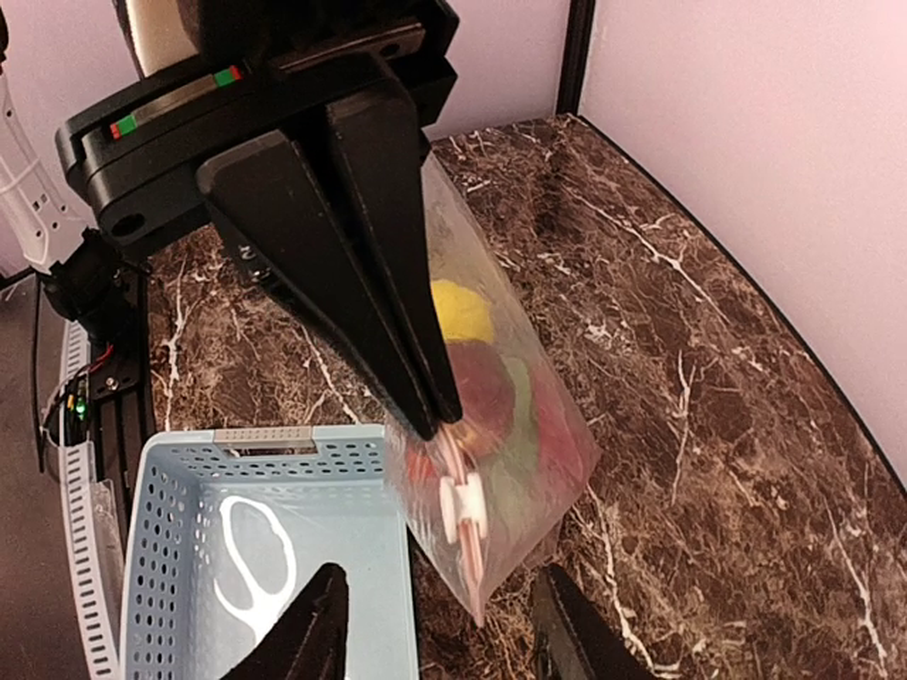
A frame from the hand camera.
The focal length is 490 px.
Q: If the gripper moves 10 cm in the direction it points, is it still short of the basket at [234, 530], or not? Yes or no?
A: yes
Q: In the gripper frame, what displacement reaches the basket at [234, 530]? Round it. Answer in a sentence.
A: The fingertips will meet the basket at [234, 530] after a gripper-frame move of 18 cm left, 22 cm down and 20 cm forward.
